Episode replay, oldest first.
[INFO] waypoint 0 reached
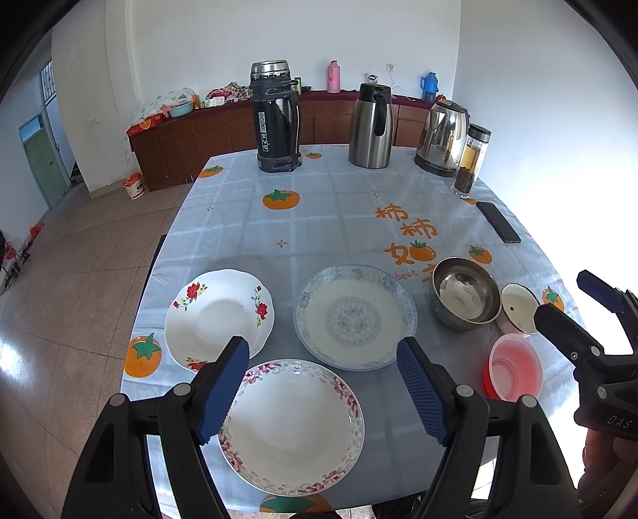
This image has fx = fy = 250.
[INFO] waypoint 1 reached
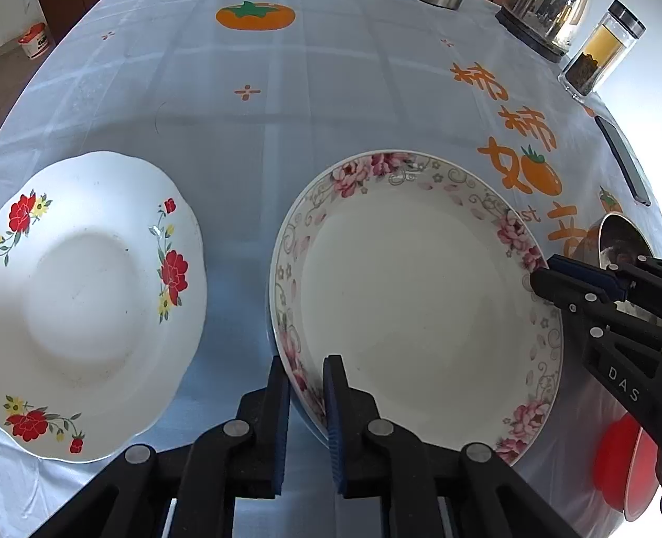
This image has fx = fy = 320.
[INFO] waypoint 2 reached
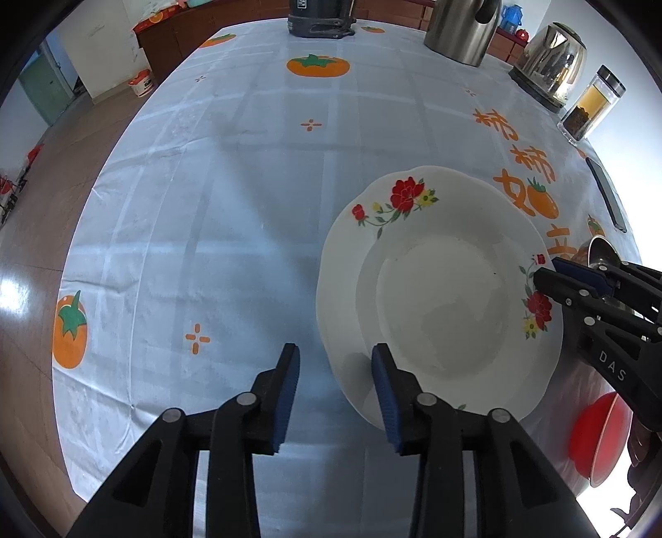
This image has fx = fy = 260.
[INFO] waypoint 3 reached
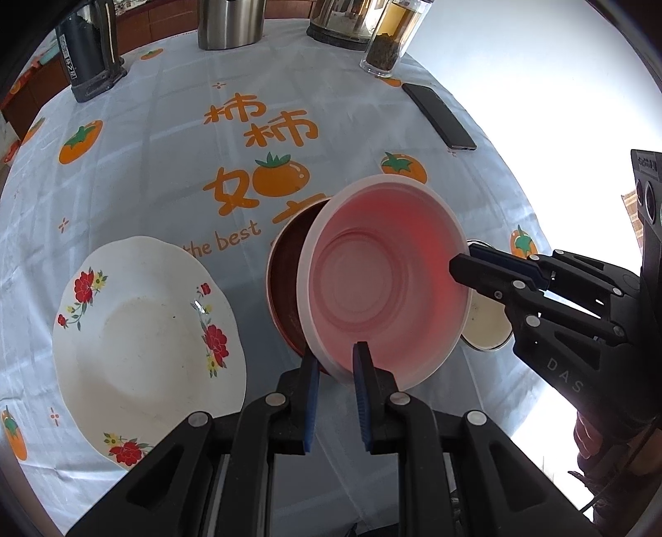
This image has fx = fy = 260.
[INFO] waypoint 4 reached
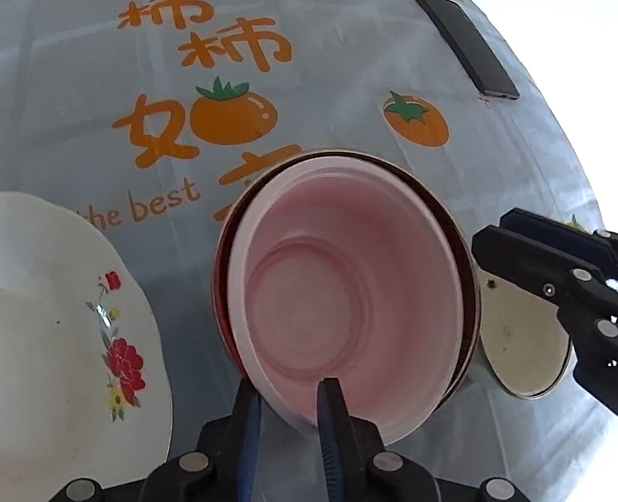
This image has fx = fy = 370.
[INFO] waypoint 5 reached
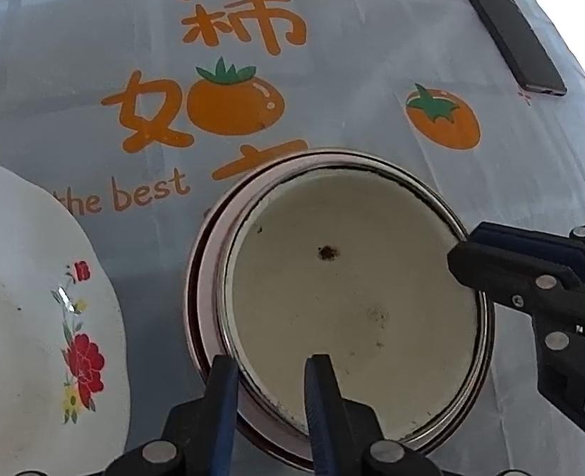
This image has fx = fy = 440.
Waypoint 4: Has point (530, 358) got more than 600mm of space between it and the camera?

No.

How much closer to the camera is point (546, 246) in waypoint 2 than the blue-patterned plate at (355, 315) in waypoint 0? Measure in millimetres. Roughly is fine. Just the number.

170

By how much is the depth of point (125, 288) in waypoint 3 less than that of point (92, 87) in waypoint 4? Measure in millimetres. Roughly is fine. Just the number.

54

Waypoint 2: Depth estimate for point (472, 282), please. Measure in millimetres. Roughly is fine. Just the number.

161

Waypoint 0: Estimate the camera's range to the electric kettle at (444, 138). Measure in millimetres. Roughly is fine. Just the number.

607

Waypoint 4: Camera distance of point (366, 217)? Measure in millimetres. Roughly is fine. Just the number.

170

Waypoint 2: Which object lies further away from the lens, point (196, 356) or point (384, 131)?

point (384, 131)

